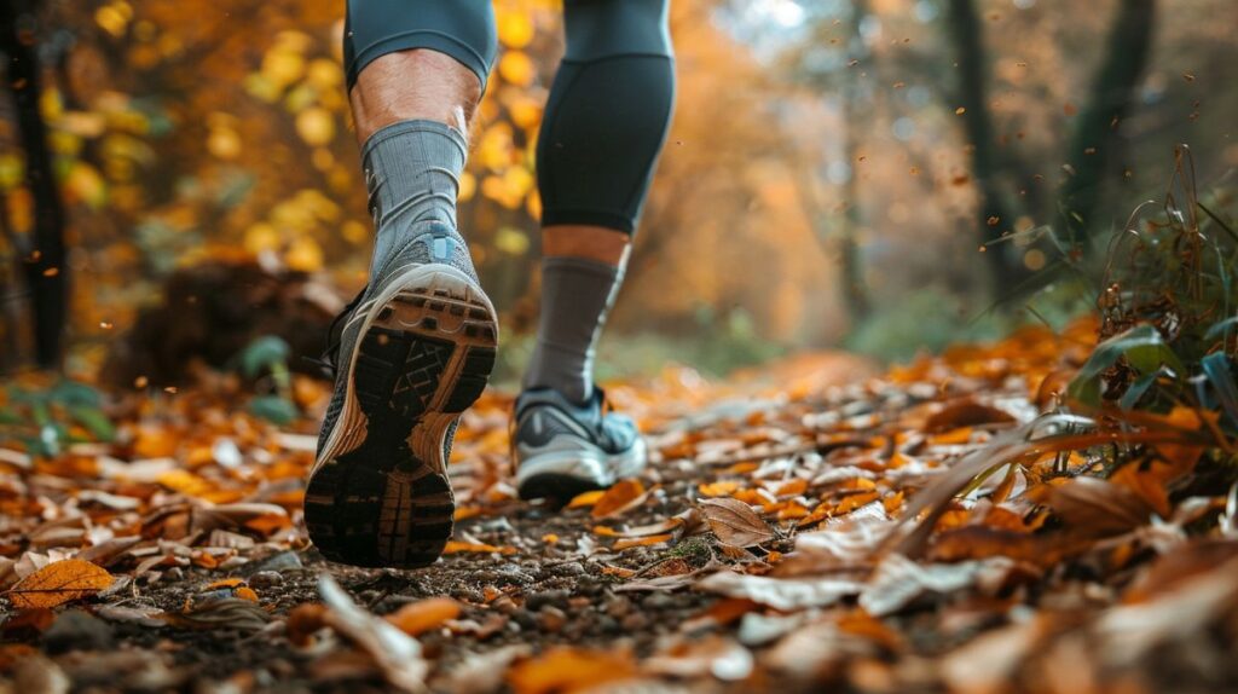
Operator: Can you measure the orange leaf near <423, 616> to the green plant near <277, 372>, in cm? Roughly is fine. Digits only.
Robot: 183
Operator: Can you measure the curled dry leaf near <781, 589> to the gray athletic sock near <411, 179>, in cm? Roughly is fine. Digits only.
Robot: 51
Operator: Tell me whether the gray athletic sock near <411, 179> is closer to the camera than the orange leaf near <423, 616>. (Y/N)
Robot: N
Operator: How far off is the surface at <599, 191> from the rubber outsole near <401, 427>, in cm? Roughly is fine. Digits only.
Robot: 53
